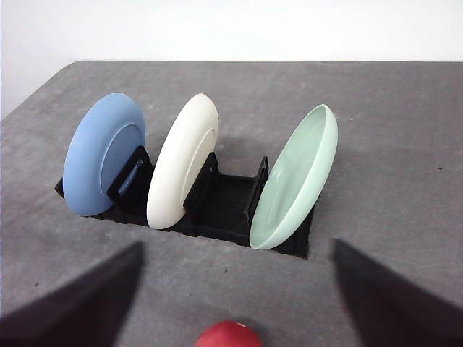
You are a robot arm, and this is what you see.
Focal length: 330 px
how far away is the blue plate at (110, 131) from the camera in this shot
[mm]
455 mm
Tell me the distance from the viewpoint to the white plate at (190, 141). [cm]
39.6 cm
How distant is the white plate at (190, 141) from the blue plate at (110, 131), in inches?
5.3 in
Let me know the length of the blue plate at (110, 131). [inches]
7.2 in
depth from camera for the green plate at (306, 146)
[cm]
46.0 cm
